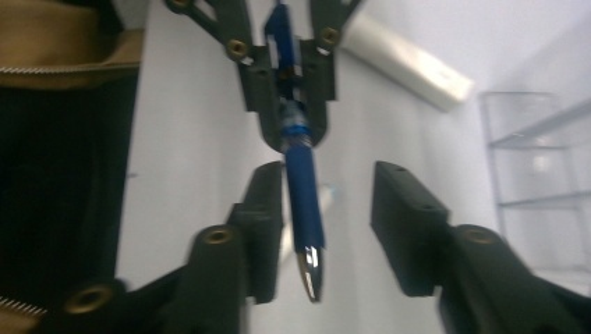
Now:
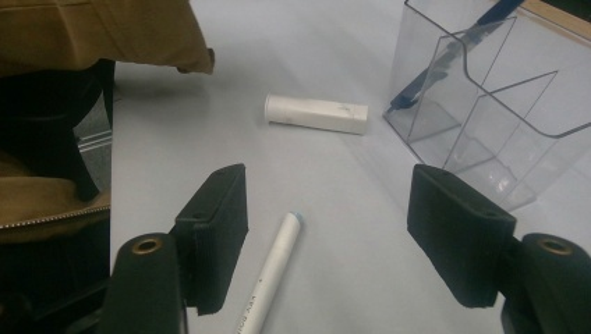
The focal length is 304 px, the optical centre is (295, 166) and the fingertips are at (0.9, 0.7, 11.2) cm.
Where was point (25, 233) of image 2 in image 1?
[41, 80]
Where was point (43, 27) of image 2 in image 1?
out of view
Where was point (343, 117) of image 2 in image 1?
[439, 87]
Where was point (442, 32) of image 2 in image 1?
out of view
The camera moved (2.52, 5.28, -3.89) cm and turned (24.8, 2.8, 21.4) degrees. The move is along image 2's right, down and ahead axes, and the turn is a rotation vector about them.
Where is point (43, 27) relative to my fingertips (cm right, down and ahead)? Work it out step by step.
In image 1: out of view, so can't triangulate
Estimated depth ≈ 21.8 cm
Right of the camera ≈ -18.2 cm
Down from the camera ≈ -10.1 cm
Offset = (right, down, depth) − fingertips = (-18.2, -10.1, 21.8) − (0.9, 0.7, 11.2) = (-19.1, -10.8, 10.6) cm
Between the fingers? no
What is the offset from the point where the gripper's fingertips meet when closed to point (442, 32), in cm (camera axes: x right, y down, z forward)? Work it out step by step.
In image 1: out of view, so can't triangulate
Estimated depth ≈ 17.9 cm
Right of the camera ≈ 8.8 cm
Down from the camera ≈ -8.0 cm
Offset = (right, down, depth) − fingertips = (8.8, -8.0, 17.9) − (0.9, 0.7, 11.2) = (7.9, -8.7, 6.7) cm
Between the fingers? no
